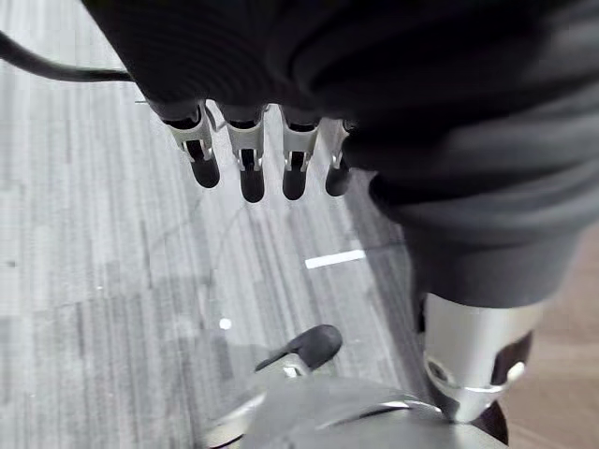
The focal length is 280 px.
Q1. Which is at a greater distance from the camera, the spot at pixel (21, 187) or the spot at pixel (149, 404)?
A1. The spot at pixel (21, 187)

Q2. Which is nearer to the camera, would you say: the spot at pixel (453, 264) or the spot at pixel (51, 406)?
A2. The spot at pixel (453, 264)

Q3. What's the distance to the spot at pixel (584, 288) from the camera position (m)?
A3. 0.331 metres

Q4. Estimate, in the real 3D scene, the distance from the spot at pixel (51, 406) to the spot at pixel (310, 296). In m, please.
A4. 0.483 metres

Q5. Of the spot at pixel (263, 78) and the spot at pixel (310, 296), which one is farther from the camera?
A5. The spot at pixel (310, 296)

